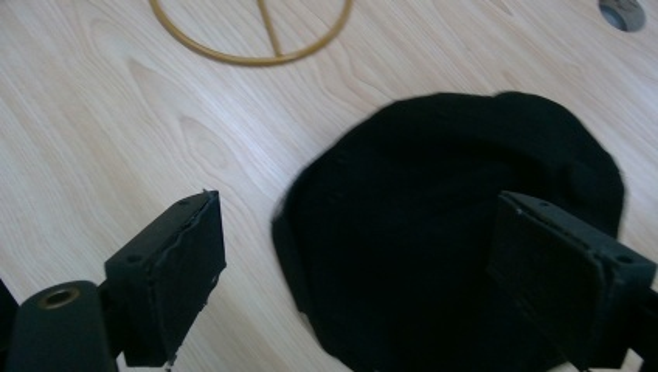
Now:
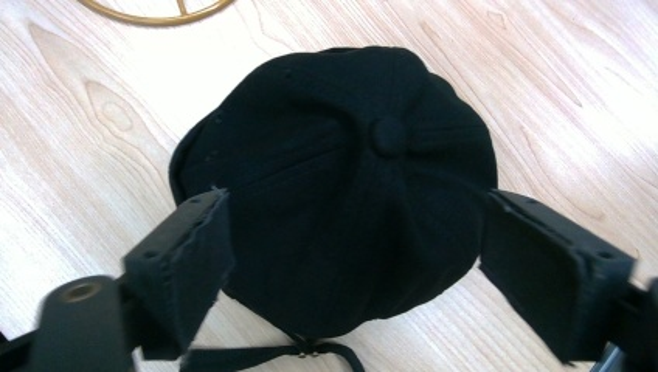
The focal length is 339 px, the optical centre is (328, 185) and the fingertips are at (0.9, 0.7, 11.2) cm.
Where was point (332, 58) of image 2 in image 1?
[486, 99]
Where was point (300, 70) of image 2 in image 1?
[453, 112]
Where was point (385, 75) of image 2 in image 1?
[548, 118]
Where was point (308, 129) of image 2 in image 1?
[469, 172]
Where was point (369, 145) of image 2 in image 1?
[559, 190]
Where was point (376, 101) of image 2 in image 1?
[556, 146]
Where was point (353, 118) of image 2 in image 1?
[537, 162]
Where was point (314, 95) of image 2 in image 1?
[478, 136]
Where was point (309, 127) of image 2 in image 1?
[471, 171]
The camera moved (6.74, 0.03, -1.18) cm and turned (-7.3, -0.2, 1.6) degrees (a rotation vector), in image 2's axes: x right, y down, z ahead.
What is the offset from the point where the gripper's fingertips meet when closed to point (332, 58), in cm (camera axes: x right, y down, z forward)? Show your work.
Match in image 1: (486, 99)
Lens distortion: small
Corrected for the turn = (486, 99) rotated by (7.3, 0.2, -1.6) degrees = (491, 46)
Shift in x = 491 − 332 = 159 px
Pixels from centre = 491 − 328 = 163 px
Depth = (focal length × move right − pixels from centre × move ahead) ÷ shift = (339 × 6.74 − 163 × (-1.18)) ÷ 159 = (2284.86 − (-192.34)) ÷ 159 = 2477.2 ÷ 159 = 15.6 cm
Right of the camera = (x − centre x) × depth ÷ focal length = (332 − 328) × 15.6 ÷ 339 = 0.2 cm
Down from the camera = (y − centre y) × depth ÷ focal length = (58 − 185) × 15.6 ÷ 339 = -5.8 cm
From the fingertips = (right, down, depth) − fingertips = (0.2, -5.8, 15.6) − (0.9, 0.7, 11.2) = (-0.7, -6.5, 4.4) cm
Between the fingers? no
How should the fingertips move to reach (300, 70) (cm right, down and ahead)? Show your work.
Match in image 1: (453, 112)
Lens distortion: small
Corrected for the turn = (453, 112) rotated by (7.3, 0.2, -1.6) degrees = (456, 61)
Shift in x = 456 − 300 = 156 px
Pixels from centre = 456 − 328 = 128 px
Depth = (focal length × move right − pixels from centre × move ahead) ÷ shift = (339 × 6.74 − 128 × (-1.18)) ÷ 156 = (2284.86 − (-151.04)) ÷ 156 = 2435.9 ÷ 156 = 15.6 cm
Right of the camera = (x − centre x) × depth ÷ focal length = (300 − 328) × 15.6 ÷ 339 = -1.3 cm
Down from the camera = (y − centre y) × depth ÷ focal length = (70 − 185) × 15.6 ÷ 339 = -5.3 cm
From the fingertips = (right, down, depth) − fingertips = (-1.3, -5.3, 15.6) − (0.9, 0.7, 11.2) = (-2.2, -6.0, 4.4) cm
Between the fingers? no
